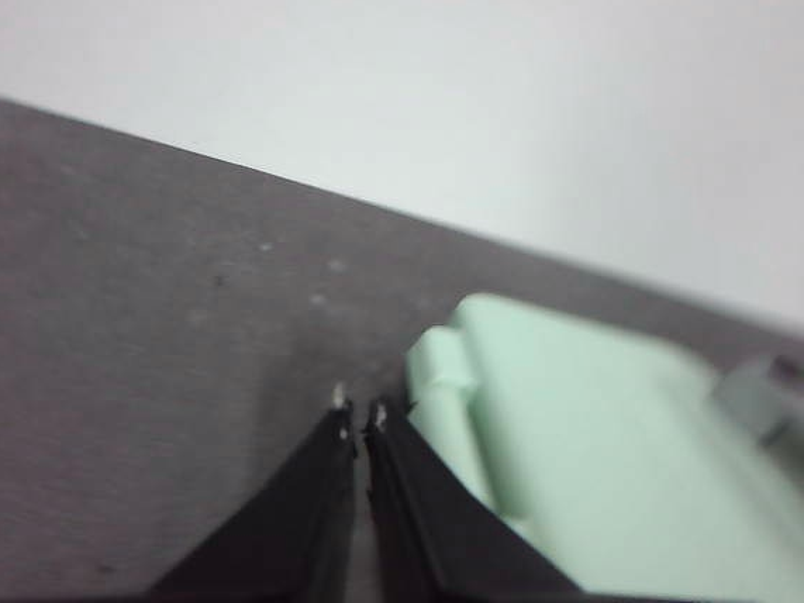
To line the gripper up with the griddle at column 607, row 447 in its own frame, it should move 100 millimeters to the right and 94 millimeters down.
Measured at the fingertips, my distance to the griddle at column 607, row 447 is 182 millimeters.
